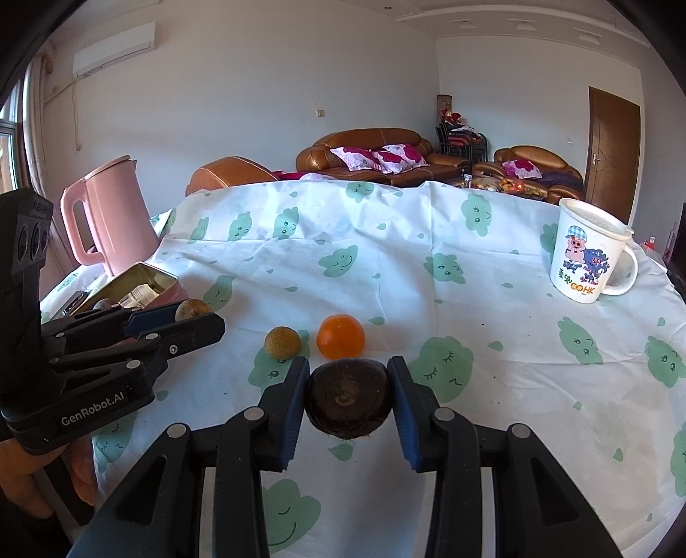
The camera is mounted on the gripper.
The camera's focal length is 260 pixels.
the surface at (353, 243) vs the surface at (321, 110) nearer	surface at (353, 243)
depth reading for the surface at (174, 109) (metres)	1.51
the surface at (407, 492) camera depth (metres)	0.11
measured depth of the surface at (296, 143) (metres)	2.45
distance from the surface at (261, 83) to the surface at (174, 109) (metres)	0.90
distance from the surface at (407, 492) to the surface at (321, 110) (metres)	3.20
